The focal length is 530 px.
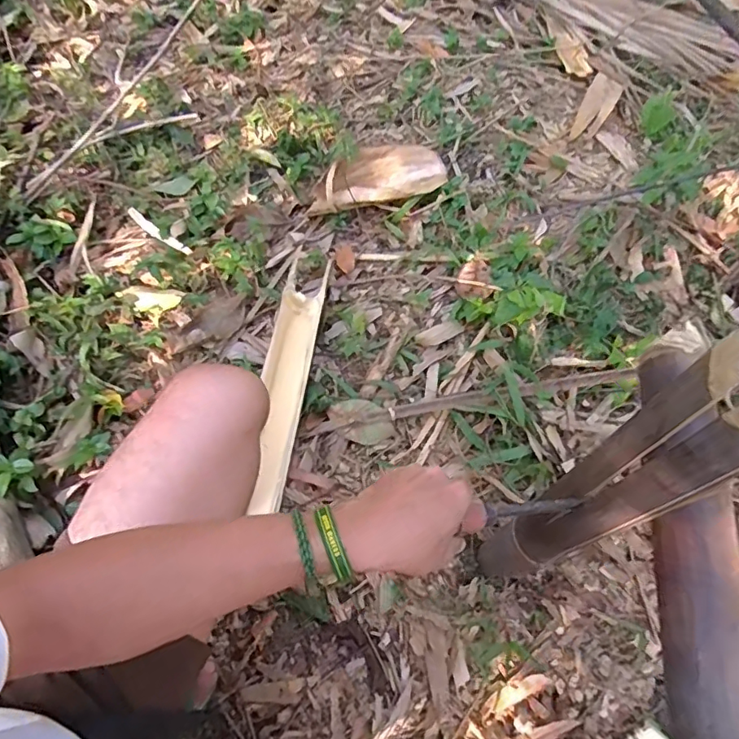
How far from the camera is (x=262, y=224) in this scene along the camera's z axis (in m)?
1.020

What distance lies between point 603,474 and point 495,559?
32.3 cm

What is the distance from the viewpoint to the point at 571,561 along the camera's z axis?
0.816 m

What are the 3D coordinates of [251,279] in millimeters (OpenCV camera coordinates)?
(-226, -172, 1005)

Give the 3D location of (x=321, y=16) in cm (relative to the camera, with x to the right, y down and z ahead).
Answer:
(-12.8, -94.8, 141.6)

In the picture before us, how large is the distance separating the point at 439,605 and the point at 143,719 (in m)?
0.423

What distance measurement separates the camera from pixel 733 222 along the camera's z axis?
1135 millimetres

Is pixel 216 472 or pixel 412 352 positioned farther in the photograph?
pixel 412 352

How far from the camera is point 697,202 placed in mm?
1126

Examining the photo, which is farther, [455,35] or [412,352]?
[455,35]

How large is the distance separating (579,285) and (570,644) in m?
0.626

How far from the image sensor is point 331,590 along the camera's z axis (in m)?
0.765

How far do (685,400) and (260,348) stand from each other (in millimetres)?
733

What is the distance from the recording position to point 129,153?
1.095 meters

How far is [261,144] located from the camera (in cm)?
119.3

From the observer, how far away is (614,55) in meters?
1.421

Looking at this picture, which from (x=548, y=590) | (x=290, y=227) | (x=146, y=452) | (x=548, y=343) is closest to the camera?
(x=146, y=452)

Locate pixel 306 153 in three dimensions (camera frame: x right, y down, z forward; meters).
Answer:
(-0.132, -0.453, 1.105)

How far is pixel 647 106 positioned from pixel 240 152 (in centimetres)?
92.3

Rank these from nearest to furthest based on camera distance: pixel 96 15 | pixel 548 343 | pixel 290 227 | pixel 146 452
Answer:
pixel 146 452, pixel 548 343, pixel 290 227, pixel 96 15

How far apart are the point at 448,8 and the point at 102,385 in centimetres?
136.2

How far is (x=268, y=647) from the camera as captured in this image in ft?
2.397

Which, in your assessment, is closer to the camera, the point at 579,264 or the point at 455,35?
the point at 579,264
